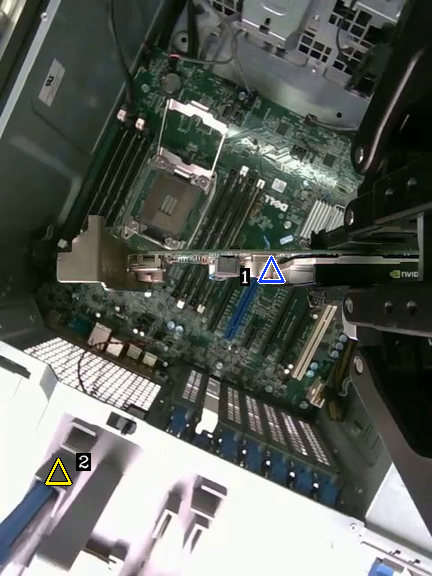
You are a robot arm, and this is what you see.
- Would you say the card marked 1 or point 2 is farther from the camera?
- Of the pair the card marked 1 and point 2, the one farther out is point 2.
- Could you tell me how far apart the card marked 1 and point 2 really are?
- Going straight from the card marked 1 to point 2 covers 36.0 cm.
